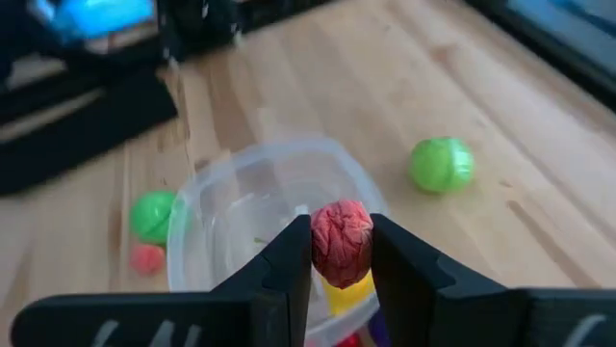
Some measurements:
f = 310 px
Operator: In three-dimensional space, how far apart are the spot at (437,81) and the wrinkled red fruit located at (341,240)? In m, please.
Robot: Approx. 0.330 m.
Operator: Tell me how far into the scene the wrinkled red fruit located at (341,240) sits, measured from the camera. In m, please.
Robot: Approx. 0.099 m.
Operator: Please determine how far apart the spot at (356,78) and the spot at (279,293) are. In m, please.
Robot: Approx. 0.374 m.
Operator: The spot at (356,78): less than 0.69 m from camera?
Robot: Yes.
Operator: Nearer to camera: the spot at (437,81), or the spot at (570,122)?
Robot: The spot at (570,122).
